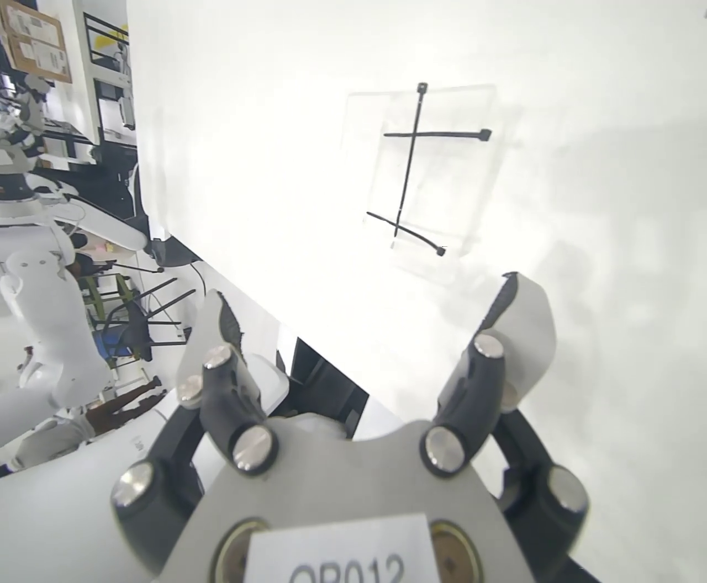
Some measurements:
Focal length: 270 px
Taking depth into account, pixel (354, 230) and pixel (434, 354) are 12.7 cm apart.
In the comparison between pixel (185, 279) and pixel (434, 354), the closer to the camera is pixel (434, 354).
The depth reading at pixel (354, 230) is 23.0 cm.
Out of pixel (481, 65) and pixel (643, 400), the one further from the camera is pixel (481, 65).
